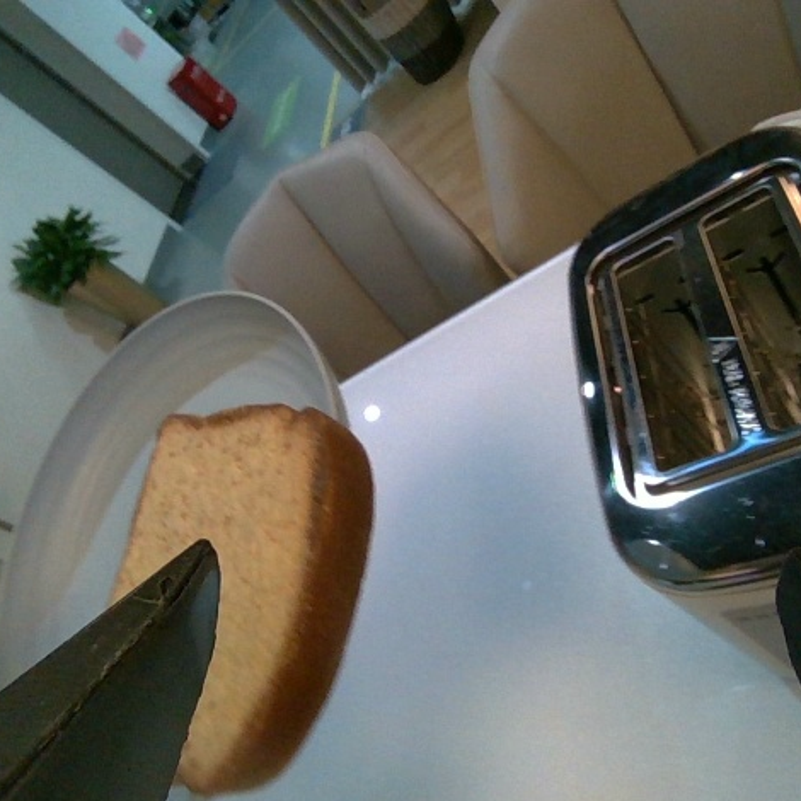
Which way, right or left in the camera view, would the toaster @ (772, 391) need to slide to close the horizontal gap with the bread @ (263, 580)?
left
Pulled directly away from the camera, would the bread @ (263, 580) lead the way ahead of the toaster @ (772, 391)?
no
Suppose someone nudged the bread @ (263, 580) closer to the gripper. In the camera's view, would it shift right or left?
right
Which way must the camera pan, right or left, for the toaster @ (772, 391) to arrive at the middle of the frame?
right
